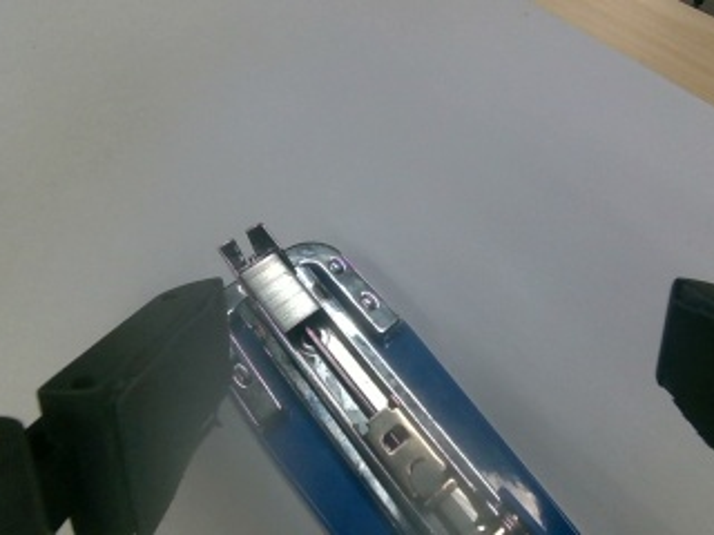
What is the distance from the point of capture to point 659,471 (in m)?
0.13

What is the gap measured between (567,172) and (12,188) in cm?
23.6

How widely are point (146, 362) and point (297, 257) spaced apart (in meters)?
0.10

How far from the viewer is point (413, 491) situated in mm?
112

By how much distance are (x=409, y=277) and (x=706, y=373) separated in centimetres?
10.9

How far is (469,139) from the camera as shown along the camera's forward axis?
0.690 feet

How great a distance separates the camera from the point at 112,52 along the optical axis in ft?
0.88

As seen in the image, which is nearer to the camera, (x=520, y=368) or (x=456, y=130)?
(x=520, y=368)

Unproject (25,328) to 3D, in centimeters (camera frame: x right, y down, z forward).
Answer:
(-11.7, 2.2, 18.2)

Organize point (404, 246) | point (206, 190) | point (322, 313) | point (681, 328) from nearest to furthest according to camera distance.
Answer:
1. point (681, 328)
2. point (322, 313)
3. point (404, 246)
4. point (206, 190)

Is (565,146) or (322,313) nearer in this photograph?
(322,313)

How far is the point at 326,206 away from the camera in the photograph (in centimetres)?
19.8

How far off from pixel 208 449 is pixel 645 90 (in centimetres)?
23.8

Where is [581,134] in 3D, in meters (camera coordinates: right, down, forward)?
(0.099, -0.059, 0.206)

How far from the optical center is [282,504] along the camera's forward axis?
0.466ft

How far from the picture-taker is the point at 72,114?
0.795ft

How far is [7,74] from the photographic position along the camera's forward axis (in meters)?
0.26
